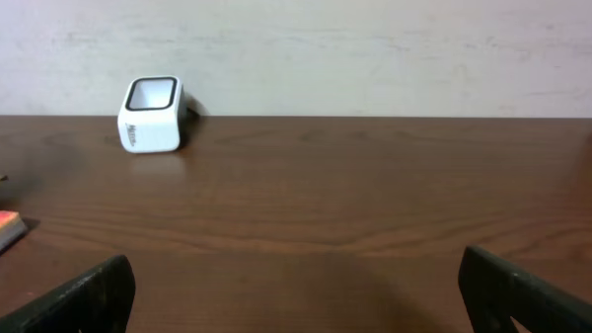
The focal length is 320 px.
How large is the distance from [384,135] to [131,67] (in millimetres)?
461

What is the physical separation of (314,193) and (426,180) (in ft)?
0.503

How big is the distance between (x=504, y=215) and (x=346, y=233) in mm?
186

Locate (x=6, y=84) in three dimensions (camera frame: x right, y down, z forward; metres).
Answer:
(-0.546, -0.154, 0.587)

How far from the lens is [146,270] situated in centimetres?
30.0

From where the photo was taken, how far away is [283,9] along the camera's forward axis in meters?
0.511

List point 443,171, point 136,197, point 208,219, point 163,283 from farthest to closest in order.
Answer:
point 443,171 → point 136,197 → point 208,219 → point 163,283

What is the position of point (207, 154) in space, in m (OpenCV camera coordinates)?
(-0.135, -0.018, 0.485)

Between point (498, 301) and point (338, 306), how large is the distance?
0.208 m

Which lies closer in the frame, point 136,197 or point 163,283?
point 163,283

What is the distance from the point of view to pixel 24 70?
0.572 m

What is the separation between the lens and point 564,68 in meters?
0.550

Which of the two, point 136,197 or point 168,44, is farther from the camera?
point 168,44

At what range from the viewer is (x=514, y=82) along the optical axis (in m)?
0.564

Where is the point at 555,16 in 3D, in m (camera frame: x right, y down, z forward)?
(0.410, -0.238, 0.509)

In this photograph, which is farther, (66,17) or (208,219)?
(66,17)

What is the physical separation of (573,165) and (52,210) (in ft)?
2.280

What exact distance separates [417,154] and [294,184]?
0.201 m

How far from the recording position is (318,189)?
0.410m

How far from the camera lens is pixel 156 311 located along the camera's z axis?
0.263 metres

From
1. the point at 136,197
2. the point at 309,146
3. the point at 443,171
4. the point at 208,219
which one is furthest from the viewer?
the point at 309,146

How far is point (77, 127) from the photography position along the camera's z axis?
0.570m

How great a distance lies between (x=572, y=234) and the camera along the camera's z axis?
34.2 cm
